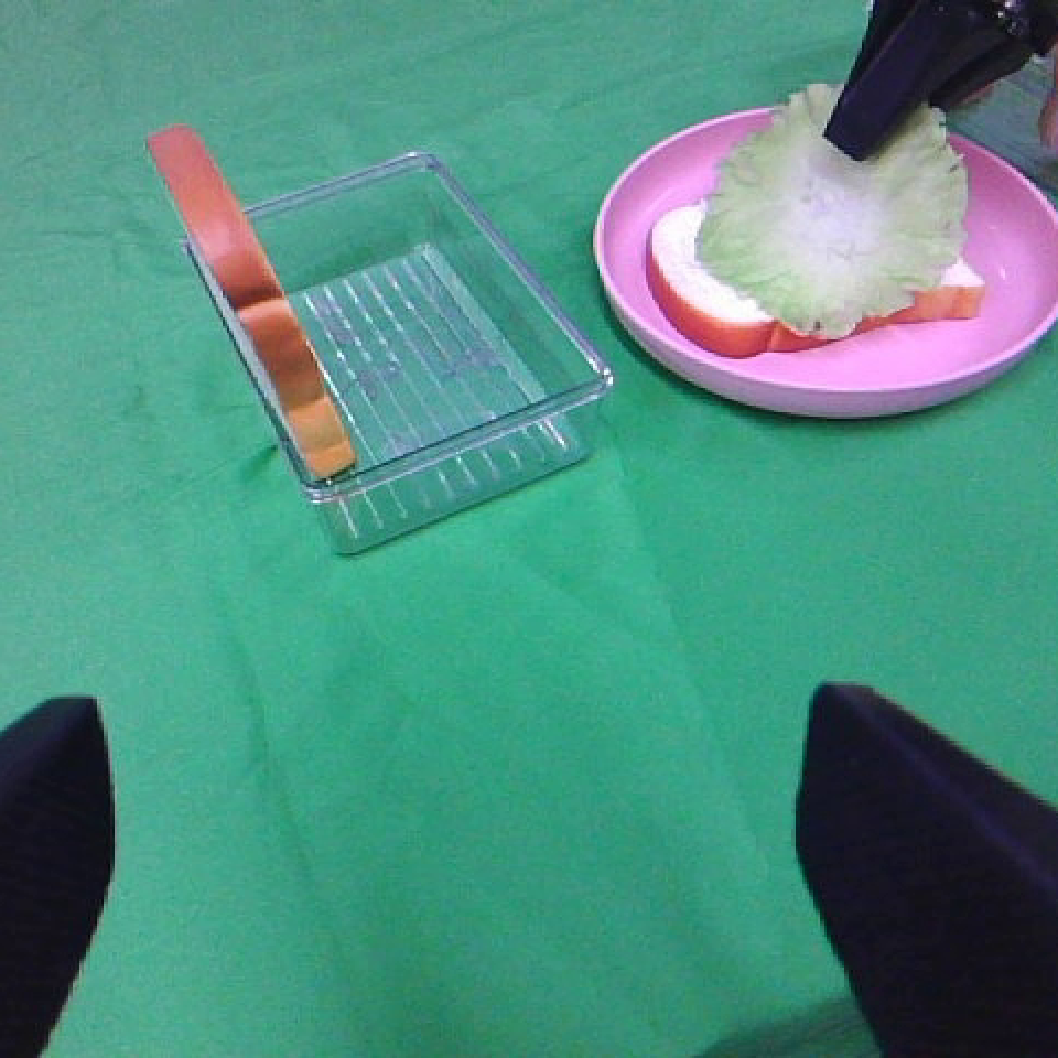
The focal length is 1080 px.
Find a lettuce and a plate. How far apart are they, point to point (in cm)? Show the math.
Lettuce: pixel (825, 236), depth ≈ 47.5 cm
Plate: pixel (900, 369), depth ≈ 48.5 cm
Gap in the image plane ≈ 6.7 cm
Depth gap = 48.5 - 47.5 = 1.0 cm
Total distance = sqrt(gap in the image plane^2 + depth gap^2) = sqrt(6.7^2 + 1.0^2) = 6.8 cm
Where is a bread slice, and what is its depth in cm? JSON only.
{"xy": [713, 314], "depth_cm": 48.7}
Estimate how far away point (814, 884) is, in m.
0.117
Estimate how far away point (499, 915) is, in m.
0.349
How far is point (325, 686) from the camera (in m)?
0.407
